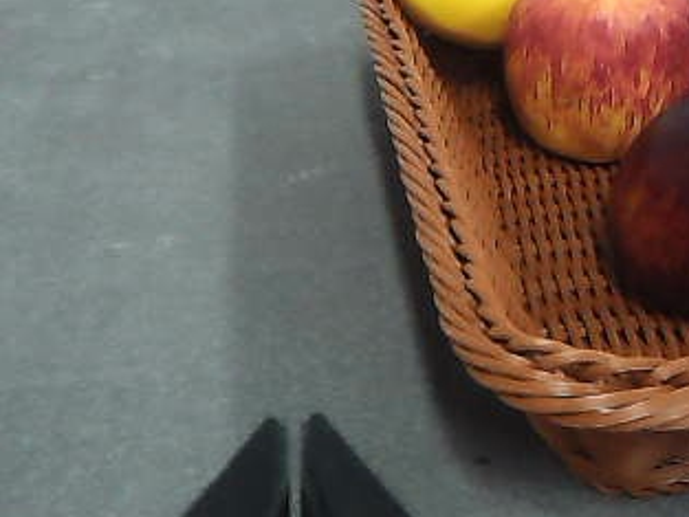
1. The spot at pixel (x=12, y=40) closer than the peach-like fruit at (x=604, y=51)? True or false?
false
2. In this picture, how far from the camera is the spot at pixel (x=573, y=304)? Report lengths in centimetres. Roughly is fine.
32 centimetres
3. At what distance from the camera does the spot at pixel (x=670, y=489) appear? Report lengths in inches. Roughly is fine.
10 inches
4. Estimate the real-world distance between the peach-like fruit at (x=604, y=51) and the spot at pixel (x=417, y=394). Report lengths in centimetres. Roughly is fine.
14 centimetres
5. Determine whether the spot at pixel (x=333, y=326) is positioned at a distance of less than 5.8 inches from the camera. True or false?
false
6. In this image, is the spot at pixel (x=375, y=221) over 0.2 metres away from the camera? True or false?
true
